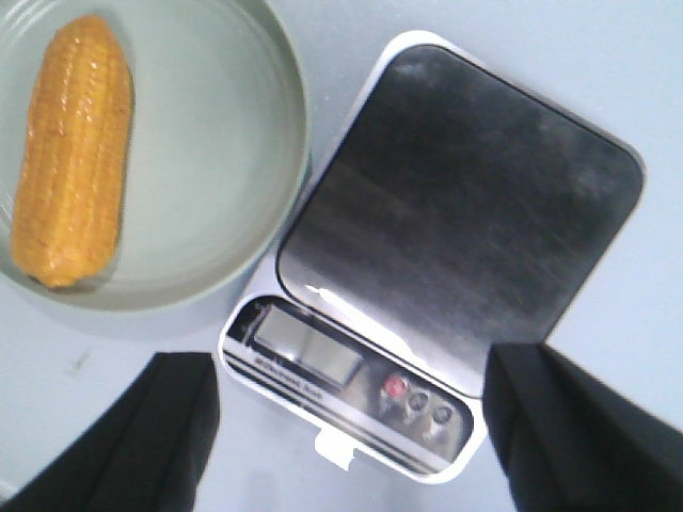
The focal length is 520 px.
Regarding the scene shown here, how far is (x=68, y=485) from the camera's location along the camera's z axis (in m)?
0.074

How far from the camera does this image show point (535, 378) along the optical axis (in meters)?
0.100

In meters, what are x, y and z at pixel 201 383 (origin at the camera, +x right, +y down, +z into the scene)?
(-0.026, 0.026, 0.099)

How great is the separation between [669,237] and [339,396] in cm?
19.8

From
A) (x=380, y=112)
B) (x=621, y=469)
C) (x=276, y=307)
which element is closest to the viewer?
(x=621, y=469)

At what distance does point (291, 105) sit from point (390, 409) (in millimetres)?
166

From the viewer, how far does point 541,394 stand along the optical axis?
9.5cm

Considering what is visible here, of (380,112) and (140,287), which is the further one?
(140,287)

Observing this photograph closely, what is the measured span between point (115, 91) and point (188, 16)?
5.8cm

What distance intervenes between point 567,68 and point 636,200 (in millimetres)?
81

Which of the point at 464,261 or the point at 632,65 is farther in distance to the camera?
the point at 632,65

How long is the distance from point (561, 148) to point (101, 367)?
0.892 feet

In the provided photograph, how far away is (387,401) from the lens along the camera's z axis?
27.5 cm

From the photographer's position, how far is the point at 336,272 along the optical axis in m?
0.256

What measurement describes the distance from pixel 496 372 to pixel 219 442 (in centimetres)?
23.8

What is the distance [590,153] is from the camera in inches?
9.77

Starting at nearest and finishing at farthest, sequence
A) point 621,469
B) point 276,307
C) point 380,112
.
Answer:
point 621,469 → point 380,112 → point 276,307

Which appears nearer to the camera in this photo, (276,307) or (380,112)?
(380,112)

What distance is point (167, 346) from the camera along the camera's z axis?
0.301 metres

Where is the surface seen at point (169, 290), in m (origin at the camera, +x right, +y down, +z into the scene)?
(-0.088, 0.025, 0.276)

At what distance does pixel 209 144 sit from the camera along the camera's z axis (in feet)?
0.934

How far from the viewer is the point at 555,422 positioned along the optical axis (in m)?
0.088

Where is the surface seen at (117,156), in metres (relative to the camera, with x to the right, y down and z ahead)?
(-0.111, -0.044, 0.268)
